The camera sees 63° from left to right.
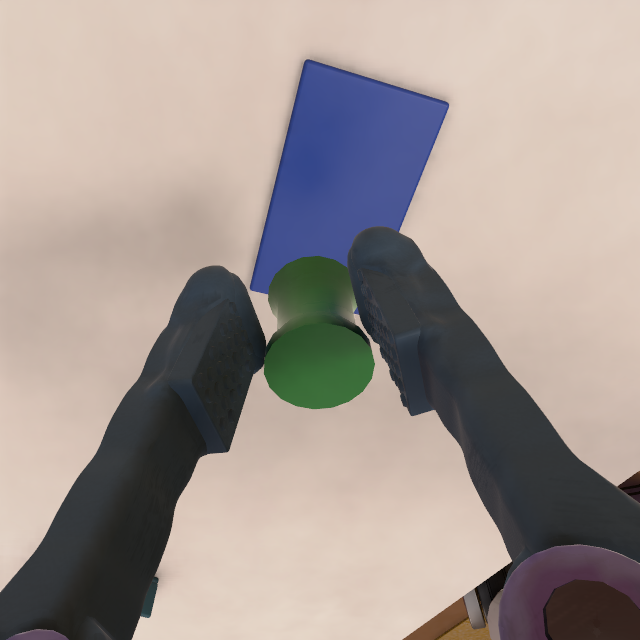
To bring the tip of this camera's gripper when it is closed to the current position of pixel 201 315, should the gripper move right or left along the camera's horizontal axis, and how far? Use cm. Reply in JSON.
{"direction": "left", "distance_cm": 2.3}

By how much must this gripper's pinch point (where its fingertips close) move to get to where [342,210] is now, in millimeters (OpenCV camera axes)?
(13, -36, 66)

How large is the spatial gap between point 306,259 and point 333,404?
42 mm

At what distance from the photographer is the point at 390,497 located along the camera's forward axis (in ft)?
1.009

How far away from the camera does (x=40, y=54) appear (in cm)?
17.1

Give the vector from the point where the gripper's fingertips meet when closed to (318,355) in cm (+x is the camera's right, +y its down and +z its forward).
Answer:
(0.4, 1.4, -0.6)

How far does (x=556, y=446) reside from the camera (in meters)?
0.071

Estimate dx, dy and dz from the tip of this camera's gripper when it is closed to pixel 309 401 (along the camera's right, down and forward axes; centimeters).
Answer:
(0.1, 2.7, 0.3)

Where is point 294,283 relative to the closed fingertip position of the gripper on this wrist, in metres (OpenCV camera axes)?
(-0.003, -0.005, 0.013)

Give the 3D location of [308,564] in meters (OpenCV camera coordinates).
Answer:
(-0.008, 0.161, 0.346)

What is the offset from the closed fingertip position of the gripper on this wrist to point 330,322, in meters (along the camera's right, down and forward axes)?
(0.006, 0.006, -0.011)

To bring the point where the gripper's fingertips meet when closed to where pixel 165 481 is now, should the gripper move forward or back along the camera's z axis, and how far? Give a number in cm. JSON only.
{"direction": "back", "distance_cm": 3.9}

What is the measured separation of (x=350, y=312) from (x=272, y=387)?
1.15 inches

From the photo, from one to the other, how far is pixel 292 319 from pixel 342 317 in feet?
0.041

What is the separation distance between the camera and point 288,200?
0.198 meters

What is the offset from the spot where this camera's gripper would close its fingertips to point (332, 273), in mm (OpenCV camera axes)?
(8, -8, 15)

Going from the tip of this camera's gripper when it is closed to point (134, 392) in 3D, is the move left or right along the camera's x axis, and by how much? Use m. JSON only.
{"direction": "left", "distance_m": 0.033}

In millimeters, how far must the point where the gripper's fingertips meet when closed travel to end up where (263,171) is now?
79

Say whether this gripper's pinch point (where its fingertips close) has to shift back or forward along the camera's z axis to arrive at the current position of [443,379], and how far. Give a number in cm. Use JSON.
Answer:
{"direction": "back", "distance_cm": 4.6}

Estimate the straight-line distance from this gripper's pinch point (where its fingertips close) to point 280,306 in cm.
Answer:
1.4
